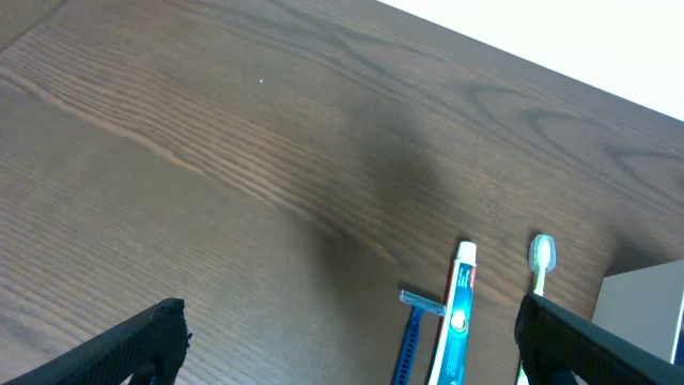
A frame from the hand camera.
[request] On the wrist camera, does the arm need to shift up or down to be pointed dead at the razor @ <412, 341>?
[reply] down
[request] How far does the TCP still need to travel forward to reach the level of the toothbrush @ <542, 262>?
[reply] 207 millimetres
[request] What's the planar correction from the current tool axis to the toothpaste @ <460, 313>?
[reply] right: 105 millimetres, down: 165 millimetres
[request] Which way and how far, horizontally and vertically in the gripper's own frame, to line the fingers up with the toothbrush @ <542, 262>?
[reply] right: 196 millimetres, down: 140 millimetres
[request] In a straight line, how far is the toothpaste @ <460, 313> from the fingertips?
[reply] 255 millimetres
